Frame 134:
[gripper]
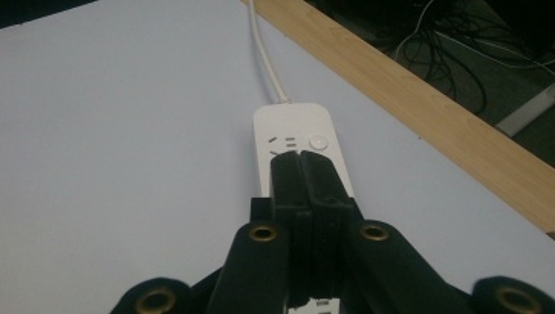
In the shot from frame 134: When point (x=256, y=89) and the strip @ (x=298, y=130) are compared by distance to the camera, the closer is the strip @ (x=298, y=130).
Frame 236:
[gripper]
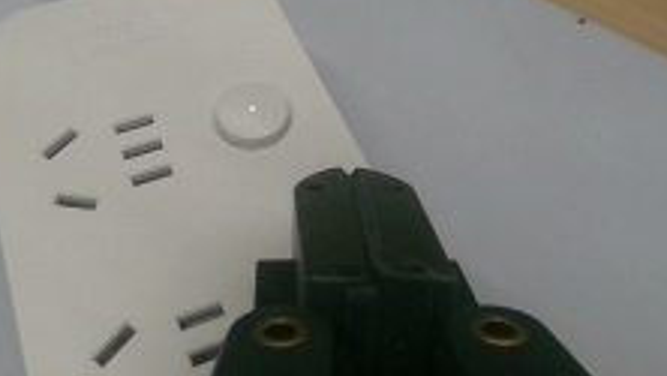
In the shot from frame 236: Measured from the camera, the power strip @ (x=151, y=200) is 117 millimeters away.
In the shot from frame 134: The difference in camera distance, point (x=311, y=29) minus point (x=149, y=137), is 153 millimeters.
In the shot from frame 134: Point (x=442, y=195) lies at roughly 290 millimeters from the camera.
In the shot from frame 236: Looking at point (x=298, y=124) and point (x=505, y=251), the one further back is point (x=505, y=251).
